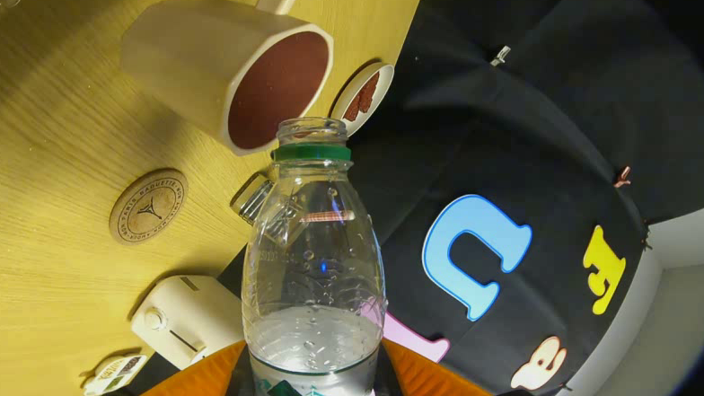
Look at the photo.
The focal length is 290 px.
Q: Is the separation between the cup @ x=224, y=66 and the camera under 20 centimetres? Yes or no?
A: yes
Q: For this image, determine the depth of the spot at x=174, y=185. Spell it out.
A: twenty-four centimetres
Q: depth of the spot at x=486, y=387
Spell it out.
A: sixty-three centimetres
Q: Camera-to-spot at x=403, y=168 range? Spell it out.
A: seventy-six centimetres
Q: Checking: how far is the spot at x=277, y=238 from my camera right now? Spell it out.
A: ten centimetres
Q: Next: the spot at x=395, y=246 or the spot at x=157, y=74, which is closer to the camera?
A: the spot at x=157, y=74
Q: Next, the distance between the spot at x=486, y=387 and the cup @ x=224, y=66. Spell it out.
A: ninety-nine centimetres
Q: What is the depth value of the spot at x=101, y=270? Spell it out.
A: nineteen centimetres
